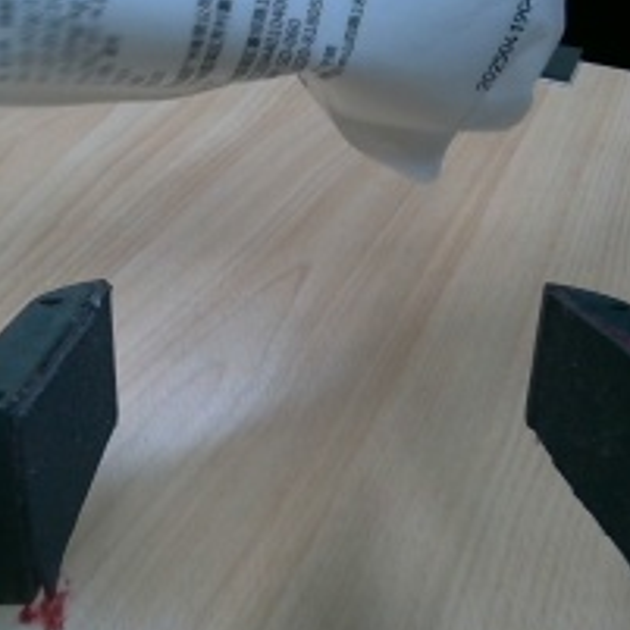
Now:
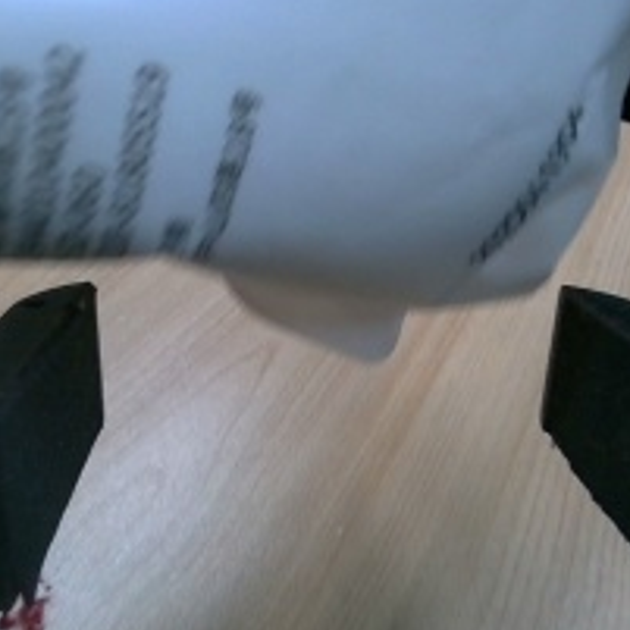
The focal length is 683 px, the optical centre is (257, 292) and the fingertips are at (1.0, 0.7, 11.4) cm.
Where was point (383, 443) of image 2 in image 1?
[396, 351]
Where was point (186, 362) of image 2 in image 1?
[232, 282]
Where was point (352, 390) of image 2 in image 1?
[379, 291]
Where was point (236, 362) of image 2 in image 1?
[274, 280]
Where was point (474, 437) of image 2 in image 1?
[479, 331]
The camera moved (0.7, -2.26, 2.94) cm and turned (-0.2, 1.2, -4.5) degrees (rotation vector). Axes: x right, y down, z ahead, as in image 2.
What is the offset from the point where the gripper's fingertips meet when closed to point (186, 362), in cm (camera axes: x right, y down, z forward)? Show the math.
In image 1: (232, 282)
Lens distortion: small
Corrected for the turn = (232, 282) rotated by (0.2, -1.2, 4.5) degrees = (219, 277)
Disparity in y = 277 - 362 = -85 px
Pixels from centre = 277 - 292 = -15 px
Depth = (focal length · move down - pixels from centre · move ahead) / disparity = (683 · (-2.26) - (-15) · 2.94) / (-85) = (-1543.58 - (-44.1)) / (-85) = -1499.48 / (-85) = 17.6 cm
Right of the camera = (x - centre x) · depth / focal length = (186 - 257) · 17.6 / 683 = -1.8 cm
Down from the camera = (y - centre y) · depth / focal length = (362 - 292) · 17.6 / 683 = 1.8 cm
Offset = (right, down, depth) - fingertips = (-1.8, 1.8, 17.6) - (1.0, 0.7, 11.4) = (-2.8, 1.1, 6.2) cm
If I closed now, would that point be between the fingertips? no
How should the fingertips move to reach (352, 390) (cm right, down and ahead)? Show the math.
In image 1: (379, 291)
Lens distortion: small
Corrected for the turn = (379, 291) rotated by (0.2, -1.2, 4.5) degrees = (364, 298)
Disparity in y = 298 - 390 = -92 px
Pixels from centre = 298 - 292 = 6 px
Depth = (focal length · move down - pixels from centre · move ahead) / disparity = (683 · (-2.26) - 6 · 2.94) / (-92) = (-1543.58 - 17.64) / (-92) = -1561.22 / (-92) = 17.0 cm
Right of the camera = (x - centre x) · depth / focal length = (352 - 257) · 17.0 / 683 = 2.4 cm
Down from the camera = (y - centre y) · depth / focal length = (390 - 292) · 17.0 / 683 = 2.4 cm
Offset = (right, down, depth) - fingertips = (2.4, 2.4, 17.0) - (1.0, 0.7, 11.4) = (1.4, 1.7, 5.6) cm
If I closed now, would that point be between the fingertips? no
